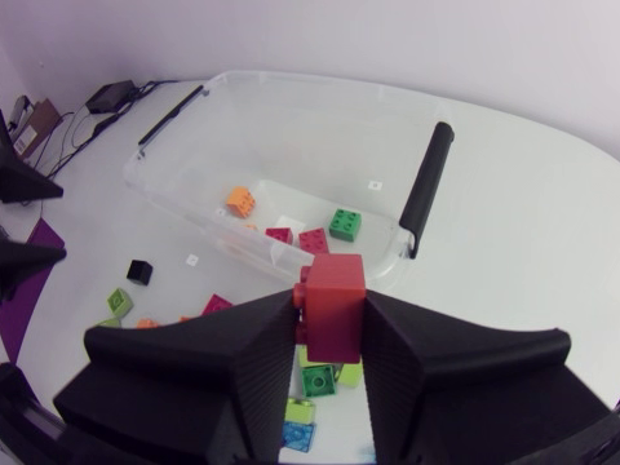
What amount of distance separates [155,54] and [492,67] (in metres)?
0.90

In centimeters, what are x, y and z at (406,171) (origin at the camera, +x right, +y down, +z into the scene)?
(10.7, -6.8, 31.2)

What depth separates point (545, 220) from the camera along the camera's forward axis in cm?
32.1

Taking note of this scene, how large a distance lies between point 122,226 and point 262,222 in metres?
0.29

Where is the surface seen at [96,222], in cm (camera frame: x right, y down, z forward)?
(-44.2, -1.3, 48.9)

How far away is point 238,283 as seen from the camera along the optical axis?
36.5 centimetres

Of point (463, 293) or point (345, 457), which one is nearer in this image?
point (345, 457)

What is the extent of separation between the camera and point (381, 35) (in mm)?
452

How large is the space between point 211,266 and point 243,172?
142 millimetres

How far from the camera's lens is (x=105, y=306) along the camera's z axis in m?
0.38

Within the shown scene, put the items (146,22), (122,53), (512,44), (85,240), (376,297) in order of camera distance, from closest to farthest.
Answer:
(376,297) < (512,44) < (85,240) < (146,22) < (122,53)

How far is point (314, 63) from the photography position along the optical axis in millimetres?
567

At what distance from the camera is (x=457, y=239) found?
339 millimetres

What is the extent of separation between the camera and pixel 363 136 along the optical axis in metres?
0.30

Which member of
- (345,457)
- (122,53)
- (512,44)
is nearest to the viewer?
(345,457)

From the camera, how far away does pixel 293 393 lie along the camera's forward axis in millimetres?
284

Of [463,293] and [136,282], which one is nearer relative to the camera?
[463,293]

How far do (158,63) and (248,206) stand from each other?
698 mm

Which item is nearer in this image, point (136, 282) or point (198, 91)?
point (198, 91)

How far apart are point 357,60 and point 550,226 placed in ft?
1.56

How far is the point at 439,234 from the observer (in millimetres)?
349

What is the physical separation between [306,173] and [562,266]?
37.9cm

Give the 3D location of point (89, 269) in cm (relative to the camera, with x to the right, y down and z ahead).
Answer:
(-40.9, 7.3, 42.9)
